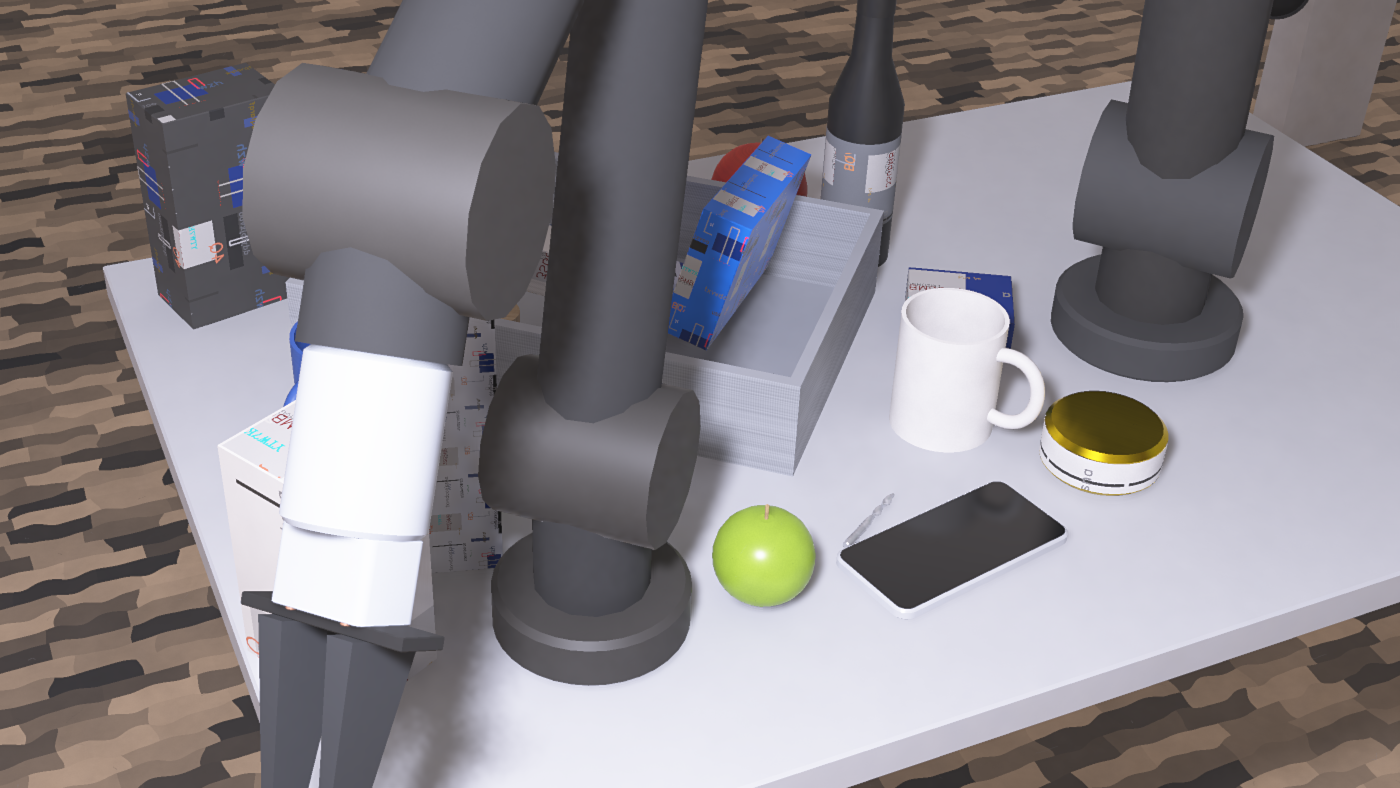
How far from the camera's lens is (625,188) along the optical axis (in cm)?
92.3

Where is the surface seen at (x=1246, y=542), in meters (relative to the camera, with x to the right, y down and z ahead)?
(0.364, 0.099, 1.172)

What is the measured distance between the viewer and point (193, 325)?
4.379 ft

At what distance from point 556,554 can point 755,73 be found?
2386mm

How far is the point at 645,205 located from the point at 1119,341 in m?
0.518

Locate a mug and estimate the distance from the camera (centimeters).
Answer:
[954, 374], 120.5 centimeters

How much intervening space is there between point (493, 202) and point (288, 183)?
0.083 meters

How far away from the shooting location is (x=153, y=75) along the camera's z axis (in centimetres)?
319.0

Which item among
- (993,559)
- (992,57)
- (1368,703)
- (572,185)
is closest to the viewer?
(572,185)

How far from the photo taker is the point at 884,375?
1.321 meters

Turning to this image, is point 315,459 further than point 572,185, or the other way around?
point 572,185

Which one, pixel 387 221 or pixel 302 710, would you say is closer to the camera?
pixel 387 221

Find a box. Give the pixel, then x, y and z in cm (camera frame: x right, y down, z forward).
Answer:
(201, 192), at (-36.4, -14.7, 128.5)

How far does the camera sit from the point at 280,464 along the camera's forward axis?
951 mm

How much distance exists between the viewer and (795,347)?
1342 millimetres

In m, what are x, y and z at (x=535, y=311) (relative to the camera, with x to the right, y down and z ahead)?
(-0.128, -0.064, 1.371)

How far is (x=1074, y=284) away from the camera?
137.2 centimetres

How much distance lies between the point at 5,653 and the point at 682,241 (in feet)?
3.291

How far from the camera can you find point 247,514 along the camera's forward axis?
3.208 feet
